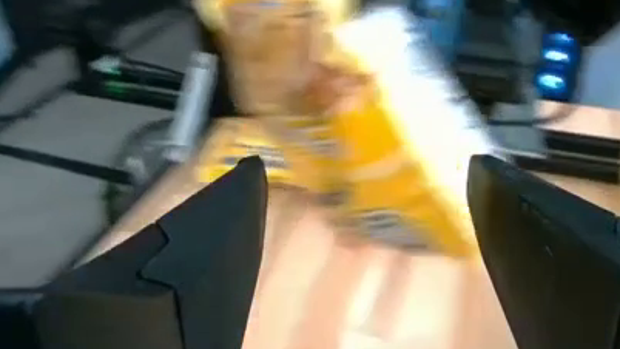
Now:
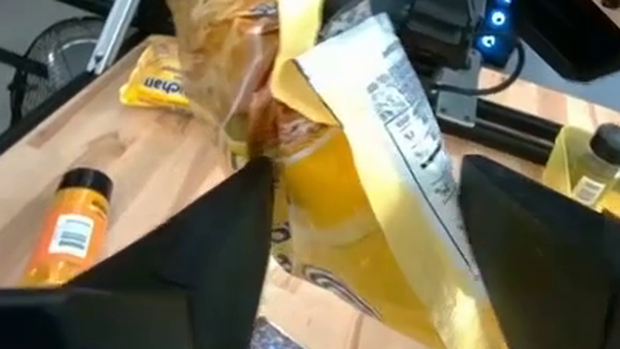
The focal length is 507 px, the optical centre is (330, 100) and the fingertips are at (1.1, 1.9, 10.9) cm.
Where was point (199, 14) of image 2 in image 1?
[253, 27]
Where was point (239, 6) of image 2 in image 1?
[287, 10]
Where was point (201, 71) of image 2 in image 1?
[262, 74]
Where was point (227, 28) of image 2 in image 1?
[280, 32]
